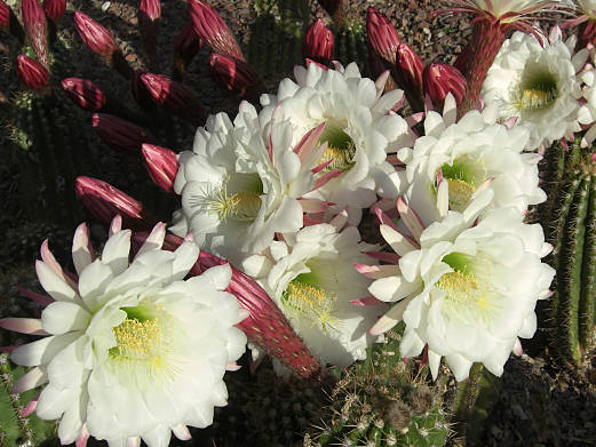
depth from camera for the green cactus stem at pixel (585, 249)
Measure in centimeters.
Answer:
approx. 82.3 centimeters
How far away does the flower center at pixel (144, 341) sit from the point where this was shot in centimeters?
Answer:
approx. 56.3 centimeters
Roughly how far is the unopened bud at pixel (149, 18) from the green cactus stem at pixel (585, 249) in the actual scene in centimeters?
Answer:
approx. 53.1 centimeters
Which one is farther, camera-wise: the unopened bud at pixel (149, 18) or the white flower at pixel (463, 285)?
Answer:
the unopened bud
